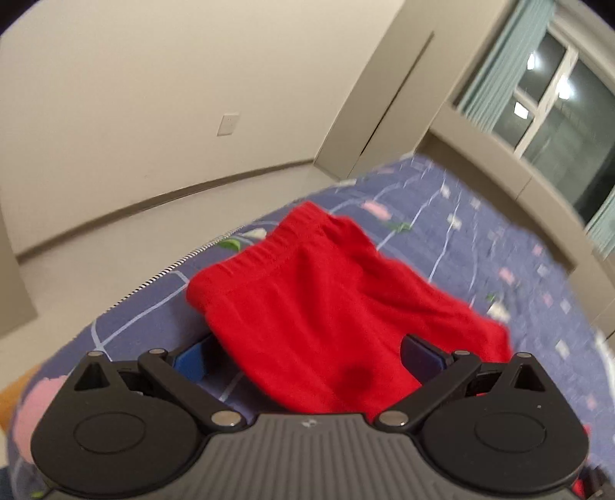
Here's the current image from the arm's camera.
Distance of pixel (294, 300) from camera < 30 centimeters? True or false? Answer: true
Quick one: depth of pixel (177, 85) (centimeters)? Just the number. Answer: 69
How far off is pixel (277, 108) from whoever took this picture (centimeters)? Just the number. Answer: 118
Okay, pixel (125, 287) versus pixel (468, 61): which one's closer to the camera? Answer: pixel (125, 287)
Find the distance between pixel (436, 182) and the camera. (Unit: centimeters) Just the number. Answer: 76
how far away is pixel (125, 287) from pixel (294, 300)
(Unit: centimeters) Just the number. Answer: 75
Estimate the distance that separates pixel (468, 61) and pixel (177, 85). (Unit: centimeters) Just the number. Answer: 155
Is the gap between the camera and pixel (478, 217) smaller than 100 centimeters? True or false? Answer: true
